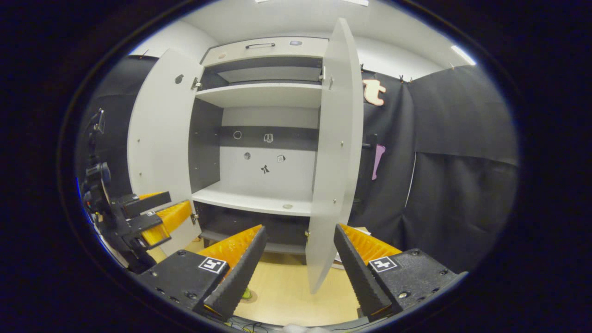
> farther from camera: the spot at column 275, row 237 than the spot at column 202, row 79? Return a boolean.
true
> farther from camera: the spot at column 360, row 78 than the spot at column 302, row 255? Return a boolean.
false
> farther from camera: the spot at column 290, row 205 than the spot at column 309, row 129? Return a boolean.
false
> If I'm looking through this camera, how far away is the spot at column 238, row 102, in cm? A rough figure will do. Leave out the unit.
57
